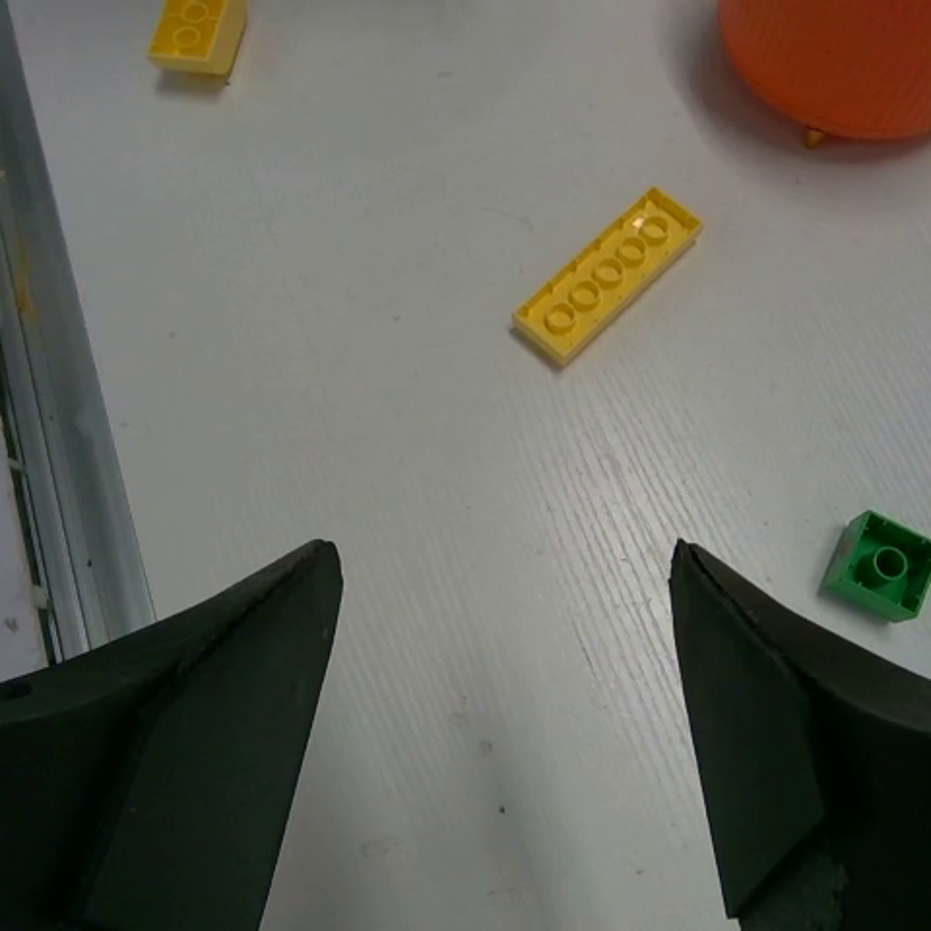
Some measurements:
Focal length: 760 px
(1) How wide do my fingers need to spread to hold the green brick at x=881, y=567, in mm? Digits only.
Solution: 36
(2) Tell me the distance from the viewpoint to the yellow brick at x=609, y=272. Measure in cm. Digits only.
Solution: 34.8
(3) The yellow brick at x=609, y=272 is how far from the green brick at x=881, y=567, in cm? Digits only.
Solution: 17.3
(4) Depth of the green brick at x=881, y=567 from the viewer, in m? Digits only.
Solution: 0.304
